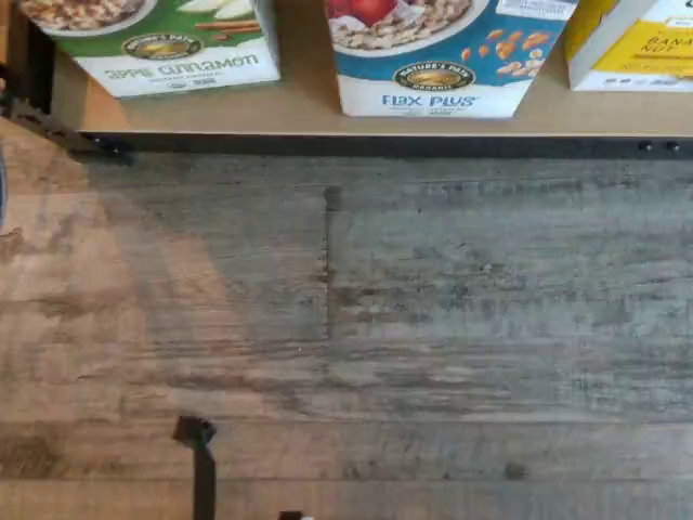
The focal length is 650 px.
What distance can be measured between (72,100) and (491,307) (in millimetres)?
370

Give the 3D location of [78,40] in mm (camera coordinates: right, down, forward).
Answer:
(-164, -137, 390)

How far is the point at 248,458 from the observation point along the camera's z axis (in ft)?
1.827

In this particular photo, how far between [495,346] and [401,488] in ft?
0.469

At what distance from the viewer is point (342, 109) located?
0.474 metres

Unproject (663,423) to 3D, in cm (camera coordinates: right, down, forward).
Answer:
(25.3, 12.4, 54.1)

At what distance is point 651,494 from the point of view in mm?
539

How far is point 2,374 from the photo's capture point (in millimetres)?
571

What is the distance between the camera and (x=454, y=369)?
55.2 centimetres

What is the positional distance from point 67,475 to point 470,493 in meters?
0.343

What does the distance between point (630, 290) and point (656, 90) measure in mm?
165

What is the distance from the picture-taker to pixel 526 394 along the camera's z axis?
1.798 ft

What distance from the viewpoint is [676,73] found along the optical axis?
1.431 feet

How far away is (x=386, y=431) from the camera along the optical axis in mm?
552
